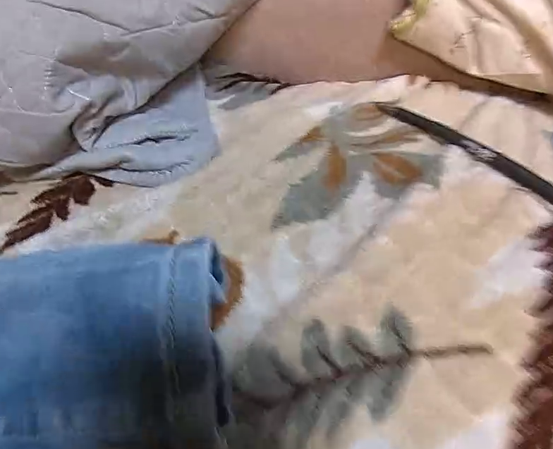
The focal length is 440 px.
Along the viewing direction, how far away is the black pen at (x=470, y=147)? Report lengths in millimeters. 299 mm
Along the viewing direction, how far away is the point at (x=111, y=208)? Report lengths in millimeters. 264 mm
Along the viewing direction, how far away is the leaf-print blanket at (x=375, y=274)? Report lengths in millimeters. 220 mm
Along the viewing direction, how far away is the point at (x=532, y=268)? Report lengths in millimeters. 222 mm
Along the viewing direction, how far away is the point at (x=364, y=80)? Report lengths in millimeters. 391 mm
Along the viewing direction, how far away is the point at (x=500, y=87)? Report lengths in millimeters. 359 mm
